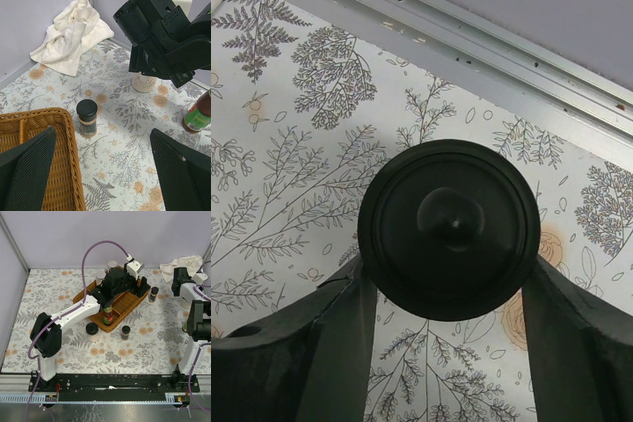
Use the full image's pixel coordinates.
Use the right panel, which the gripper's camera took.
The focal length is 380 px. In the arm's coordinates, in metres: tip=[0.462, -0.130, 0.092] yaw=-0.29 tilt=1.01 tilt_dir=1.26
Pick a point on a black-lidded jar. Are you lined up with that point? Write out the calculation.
Black-lidded jar: at (449, 223)
Spot straight below the gripper: (451, 261)
Error right in the picture ≈ -0.002 m
Error up in the picture ≈ 0.010 m
Picture right, in the arm's axes = (cos(yaw), sin(yaw)) = (cos(-0.29), sin(-0.29)) = (0.958, -0.286)
Picture up, in the arm's axes = (-sin(yaw), cos(yaw)) = (0.286, 0.958)
Move = error right × picture right + error up × picture up = -0.002 × (0.958, -0.286) + 0.010 × (0.286, 0.958) = (0.001, 0.010) m
Target = tip + move = (0.462, -0.130) + (0.001, 0.010) = (0.463, -0.120) m
Length of the move = √(0.001² + 0.010²) = 0.010 m
Lined up (within 0.02 m)? 0.010 < 0.02, so yes
